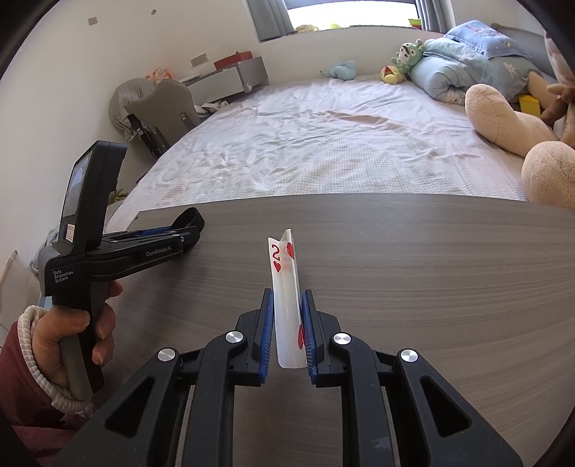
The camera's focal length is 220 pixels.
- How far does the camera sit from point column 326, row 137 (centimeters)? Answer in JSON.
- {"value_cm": 55}
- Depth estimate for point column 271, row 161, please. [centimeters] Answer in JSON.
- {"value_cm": 53}
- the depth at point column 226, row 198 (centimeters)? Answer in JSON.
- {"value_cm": 47}
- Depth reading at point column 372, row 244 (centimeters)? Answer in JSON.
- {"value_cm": 18}
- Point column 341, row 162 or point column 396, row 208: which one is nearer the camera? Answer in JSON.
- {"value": "point column 396, row 208"}
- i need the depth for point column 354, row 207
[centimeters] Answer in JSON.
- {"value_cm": 22}
